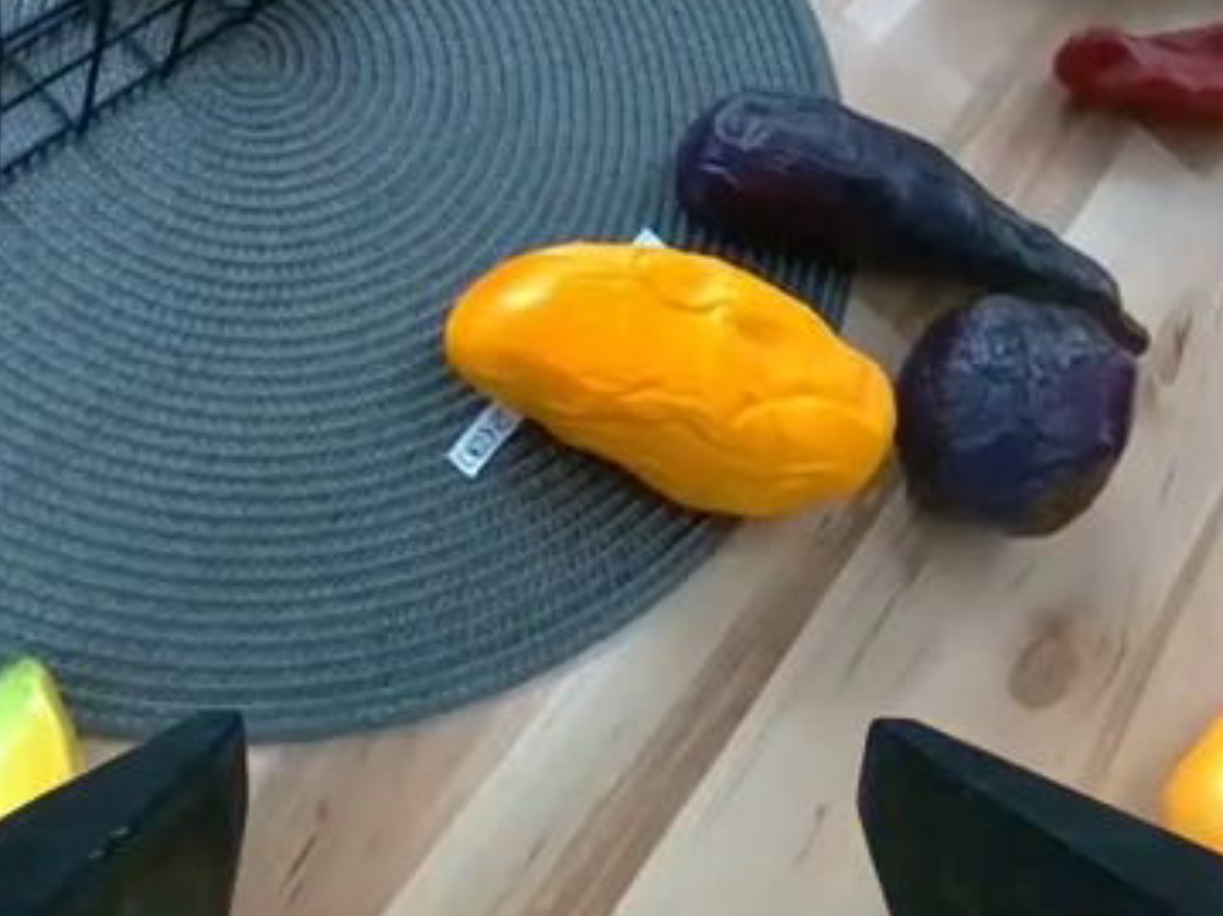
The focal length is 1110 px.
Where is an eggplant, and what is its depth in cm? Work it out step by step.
Position in the image: (877, 188)
Opposite edges: (904, 273), (943, 150)
Size in pixels = sqrt((943 - 904)^2 + (273 - 150)^2) = 129 px
Real size: about 3.5 cm
Distance = focal length * real size / size in pixels = 1110 * 3.5 / 129 = 30.1 cm
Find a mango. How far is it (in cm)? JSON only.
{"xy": [676, 372], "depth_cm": 25.5}
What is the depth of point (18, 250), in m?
0.271
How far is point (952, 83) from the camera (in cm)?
36.8
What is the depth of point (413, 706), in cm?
26.5
